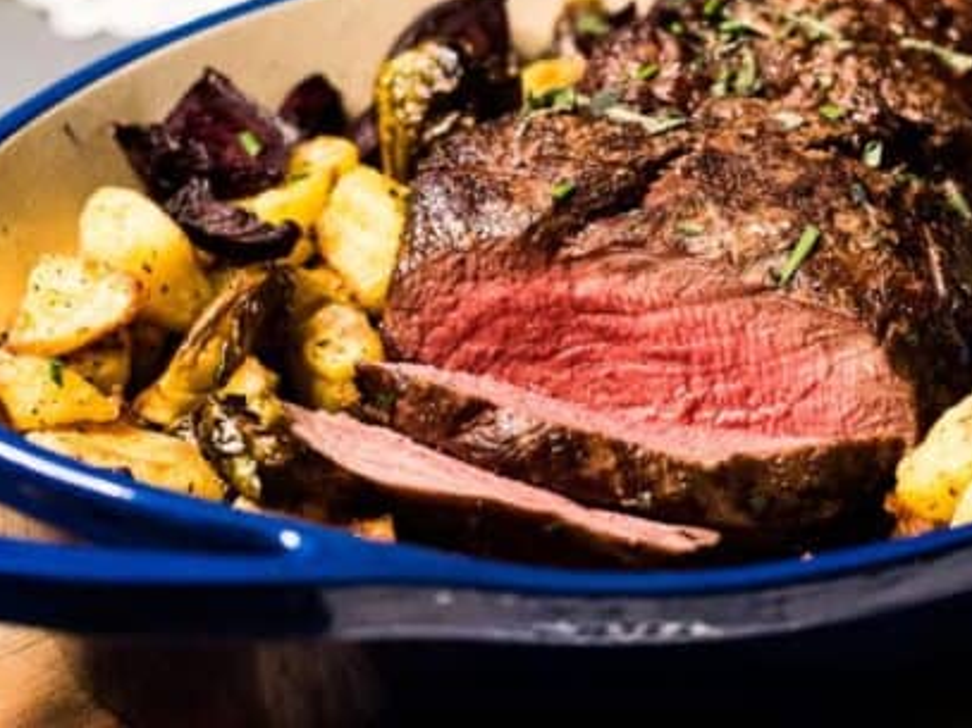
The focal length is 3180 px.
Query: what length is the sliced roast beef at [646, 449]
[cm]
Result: 9.4 centimeters
